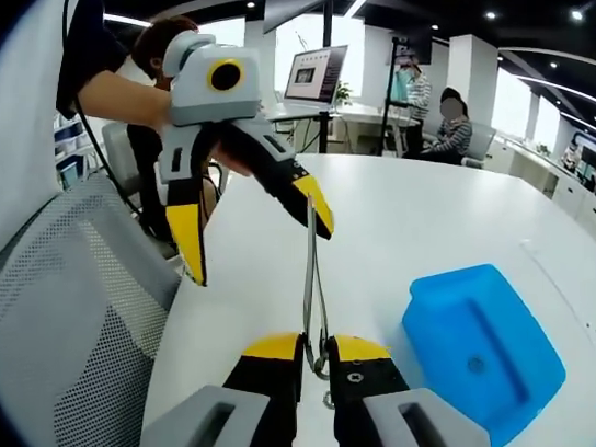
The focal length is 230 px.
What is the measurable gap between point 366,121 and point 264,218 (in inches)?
74.53

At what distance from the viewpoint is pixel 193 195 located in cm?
13.9

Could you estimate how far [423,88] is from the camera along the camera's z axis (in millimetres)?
1674

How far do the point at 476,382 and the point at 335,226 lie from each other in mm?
279

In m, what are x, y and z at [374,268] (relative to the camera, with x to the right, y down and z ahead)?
(0.091, 0.055, 0.265)

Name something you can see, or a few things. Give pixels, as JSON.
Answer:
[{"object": "tweezers", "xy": [313, 281]}]

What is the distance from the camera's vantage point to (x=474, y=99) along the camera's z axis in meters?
2.667

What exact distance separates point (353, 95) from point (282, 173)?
4346 mm

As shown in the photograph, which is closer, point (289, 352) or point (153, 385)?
point (289, 352)

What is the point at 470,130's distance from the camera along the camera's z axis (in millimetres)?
1495

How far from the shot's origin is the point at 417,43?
1.162 metres

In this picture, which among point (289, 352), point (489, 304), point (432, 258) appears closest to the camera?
point (289, 352)

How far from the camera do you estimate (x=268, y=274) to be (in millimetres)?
261

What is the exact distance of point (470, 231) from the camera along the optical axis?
1.075ft

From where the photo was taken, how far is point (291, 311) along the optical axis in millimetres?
216

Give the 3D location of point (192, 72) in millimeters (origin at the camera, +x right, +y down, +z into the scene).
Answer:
(-78, -107, 128)

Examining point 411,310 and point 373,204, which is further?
point 373,204

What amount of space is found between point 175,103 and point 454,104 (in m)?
2.180
